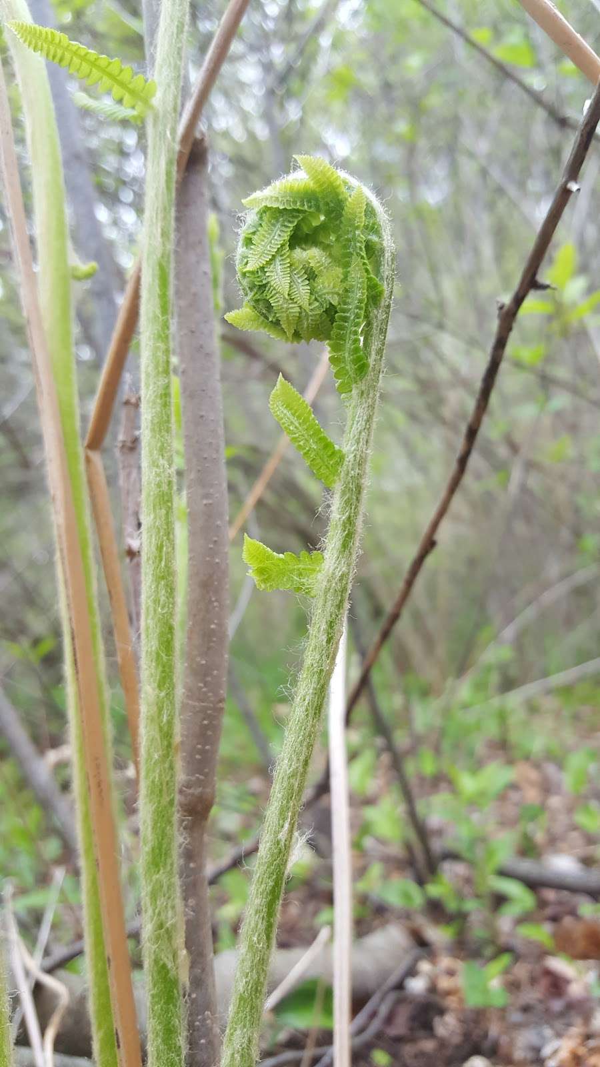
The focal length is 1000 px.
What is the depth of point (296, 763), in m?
0.17
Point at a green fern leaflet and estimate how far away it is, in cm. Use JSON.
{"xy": [89, 65], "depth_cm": 18.9}
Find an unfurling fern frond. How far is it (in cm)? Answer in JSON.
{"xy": [312, 265], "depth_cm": 19.0}
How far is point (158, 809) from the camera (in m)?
0.18
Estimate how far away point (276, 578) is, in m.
0.18
